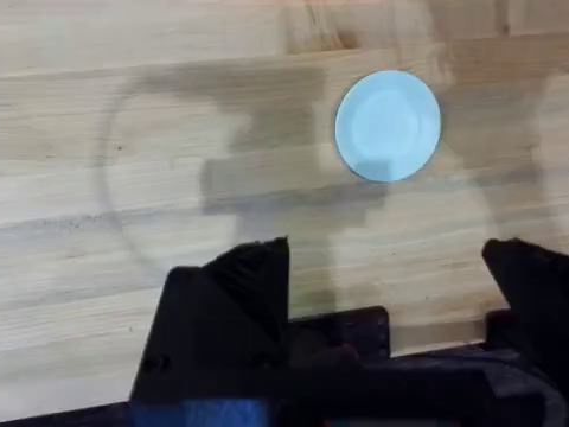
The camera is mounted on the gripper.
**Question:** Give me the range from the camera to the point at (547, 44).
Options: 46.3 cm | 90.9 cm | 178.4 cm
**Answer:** 46.3 cm

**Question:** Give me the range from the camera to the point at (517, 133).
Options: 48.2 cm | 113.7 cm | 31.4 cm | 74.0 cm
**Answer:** 48.2 cm

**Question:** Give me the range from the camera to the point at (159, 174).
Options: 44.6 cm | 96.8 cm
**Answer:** 44.6 cm

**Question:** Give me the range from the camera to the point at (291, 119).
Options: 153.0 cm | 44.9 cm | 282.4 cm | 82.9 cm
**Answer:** 44.9 cm

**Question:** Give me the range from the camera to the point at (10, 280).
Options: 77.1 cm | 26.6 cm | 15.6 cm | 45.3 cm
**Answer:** 45.3 cm

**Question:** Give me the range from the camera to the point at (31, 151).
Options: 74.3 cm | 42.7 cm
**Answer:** 42.7 cm

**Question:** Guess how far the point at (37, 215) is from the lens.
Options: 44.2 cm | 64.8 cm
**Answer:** 44.2 cm

